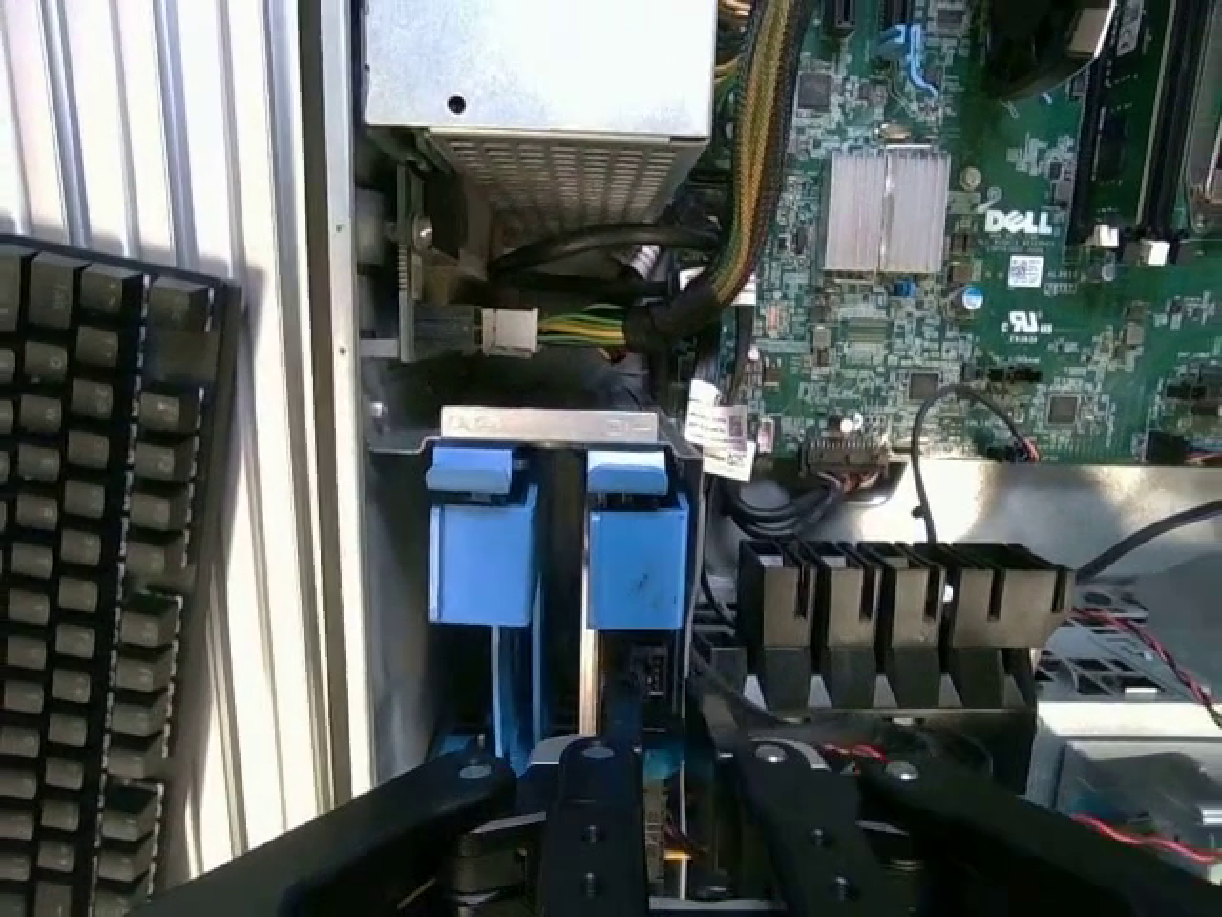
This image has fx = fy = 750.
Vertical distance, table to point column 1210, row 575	6.9 centimetres
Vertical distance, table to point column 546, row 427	15.7 centimetres
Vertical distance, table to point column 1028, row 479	0.0 centimetres
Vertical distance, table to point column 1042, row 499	0.0 centimetres
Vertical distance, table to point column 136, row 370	3.1 centimetres
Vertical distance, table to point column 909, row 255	2.5 centimetres
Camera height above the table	31.0 centimetres
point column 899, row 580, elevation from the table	9.1 centimetres
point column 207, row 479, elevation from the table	1.9 centimetres
